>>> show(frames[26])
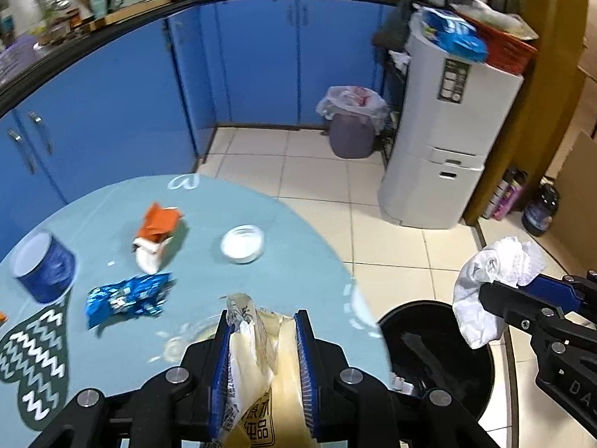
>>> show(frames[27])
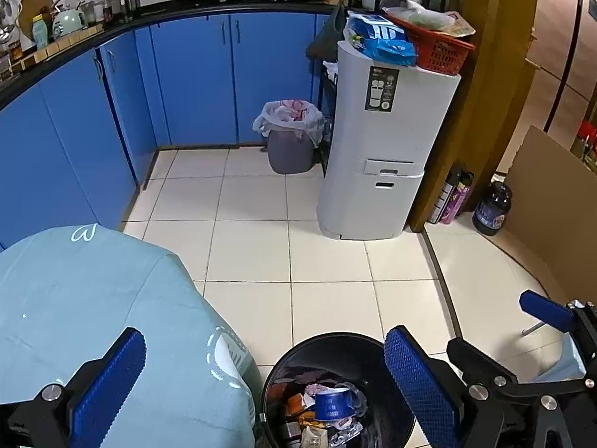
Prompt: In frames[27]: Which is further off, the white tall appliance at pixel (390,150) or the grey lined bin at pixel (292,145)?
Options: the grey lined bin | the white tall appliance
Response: the grey lined bin

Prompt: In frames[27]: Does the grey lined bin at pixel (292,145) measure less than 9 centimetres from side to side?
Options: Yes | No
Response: No

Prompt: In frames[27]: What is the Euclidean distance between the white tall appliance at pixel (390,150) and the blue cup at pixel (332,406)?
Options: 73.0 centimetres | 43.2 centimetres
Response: 73.0 centimetres

